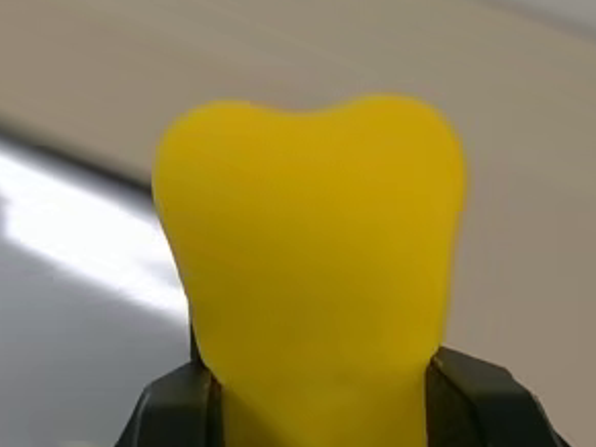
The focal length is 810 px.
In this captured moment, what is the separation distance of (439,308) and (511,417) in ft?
0.076

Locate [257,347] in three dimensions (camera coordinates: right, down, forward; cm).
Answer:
(-0.5, 1.4, 9.0)

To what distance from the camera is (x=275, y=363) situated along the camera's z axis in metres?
0.090

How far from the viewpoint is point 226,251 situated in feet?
0.301

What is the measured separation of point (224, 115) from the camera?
0.100m

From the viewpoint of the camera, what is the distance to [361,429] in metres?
0.090

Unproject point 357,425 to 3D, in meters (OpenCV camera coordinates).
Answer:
(0.007, 0.023, 0.090)

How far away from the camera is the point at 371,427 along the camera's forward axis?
0.090 m

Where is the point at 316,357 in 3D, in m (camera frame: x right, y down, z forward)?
(0.002, 0.015, 0.090)

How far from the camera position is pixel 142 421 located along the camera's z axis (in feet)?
0.255

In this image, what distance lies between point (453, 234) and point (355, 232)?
0.052 feet

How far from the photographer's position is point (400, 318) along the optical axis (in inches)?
3.64

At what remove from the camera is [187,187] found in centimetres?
9.5

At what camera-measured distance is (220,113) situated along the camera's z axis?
0.100 m

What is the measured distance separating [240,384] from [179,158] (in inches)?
1.10
